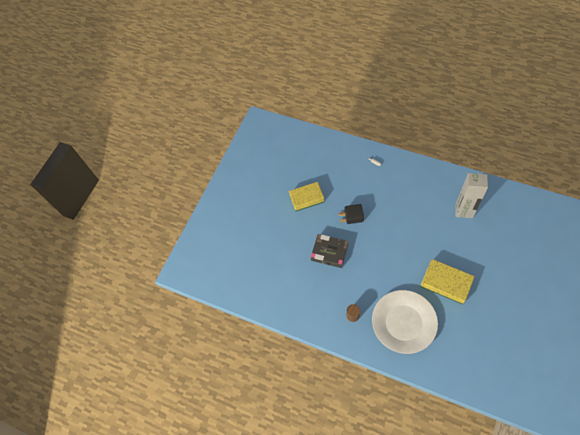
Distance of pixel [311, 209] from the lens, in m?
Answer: Approximately 1.49 m.
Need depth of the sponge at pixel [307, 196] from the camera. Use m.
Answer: Approximately 1.48 m.
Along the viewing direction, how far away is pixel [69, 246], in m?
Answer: Approximately 2.58 m.
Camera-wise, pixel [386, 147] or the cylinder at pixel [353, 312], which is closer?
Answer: The cylinder at pixel [353, 312].
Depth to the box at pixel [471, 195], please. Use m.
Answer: Approximately 1.33 m.
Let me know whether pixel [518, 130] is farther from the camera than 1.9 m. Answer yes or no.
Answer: Yes.
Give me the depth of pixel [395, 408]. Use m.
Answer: Approximately 2.12 m.
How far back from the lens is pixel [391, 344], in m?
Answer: Approximately 1.29 m.
